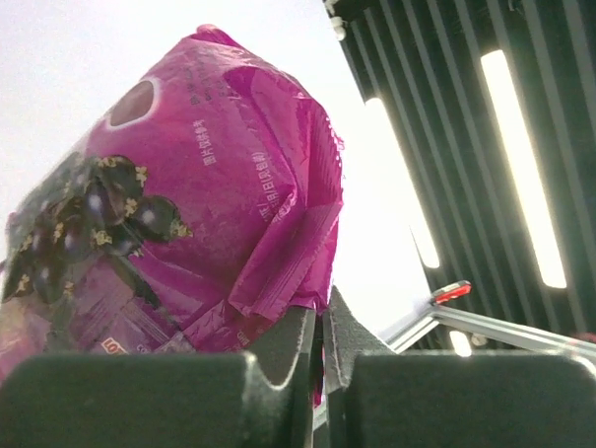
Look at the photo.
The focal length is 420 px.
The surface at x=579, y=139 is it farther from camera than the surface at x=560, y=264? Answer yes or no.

No

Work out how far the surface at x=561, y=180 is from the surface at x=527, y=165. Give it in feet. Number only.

0.5

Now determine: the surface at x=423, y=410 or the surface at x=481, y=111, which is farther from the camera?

surface at x=481, y=111

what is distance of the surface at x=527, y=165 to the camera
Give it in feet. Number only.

6.2

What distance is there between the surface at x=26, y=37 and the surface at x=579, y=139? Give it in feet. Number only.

6.2

